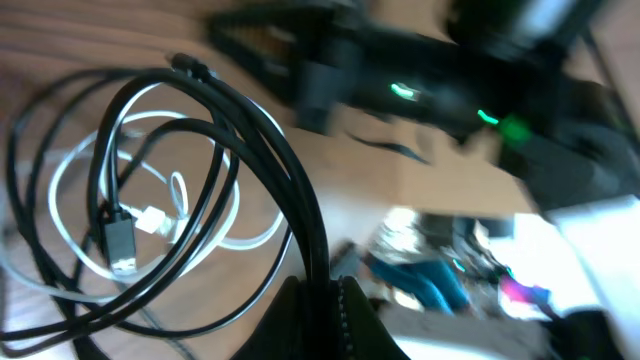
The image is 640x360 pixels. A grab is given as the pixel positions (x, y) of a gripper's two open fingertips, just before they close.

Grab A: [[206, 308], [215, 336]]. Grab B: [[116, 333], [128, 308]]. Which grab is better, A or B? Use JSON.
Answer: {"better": "A", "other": "off_balance"}

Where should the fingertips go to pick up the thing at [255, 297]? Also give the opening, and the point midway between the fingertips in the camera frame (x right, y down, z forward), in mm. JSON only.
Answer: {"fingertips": [[204, 310], [207, 338]], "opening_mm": 37, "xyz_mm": [-138, 170, 383]}

